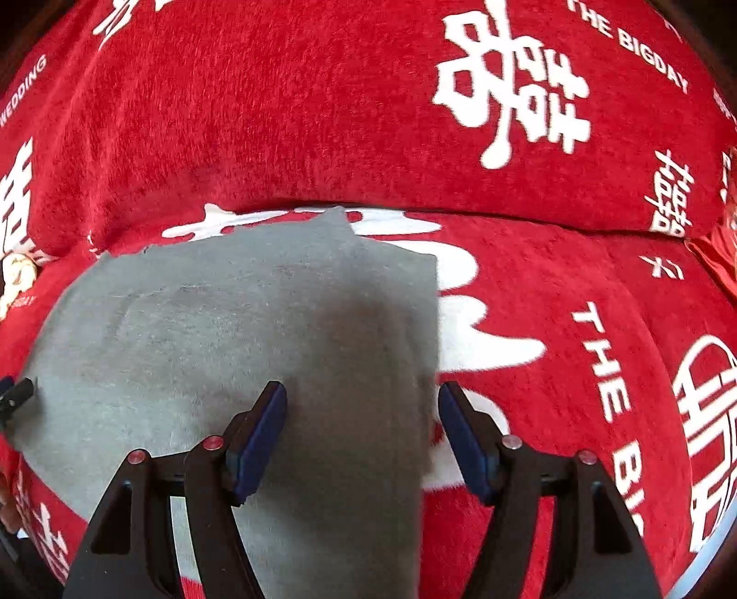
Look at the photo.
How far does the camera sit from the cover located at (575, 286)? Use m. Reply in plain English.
Somewhere near 0.201 m.
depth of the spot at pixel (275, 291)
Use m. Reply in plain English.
That's 0.183 m.
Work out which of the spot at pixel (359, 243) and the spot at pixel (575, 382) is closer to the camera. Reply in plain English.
That would be the spot at pixel (575, 382).
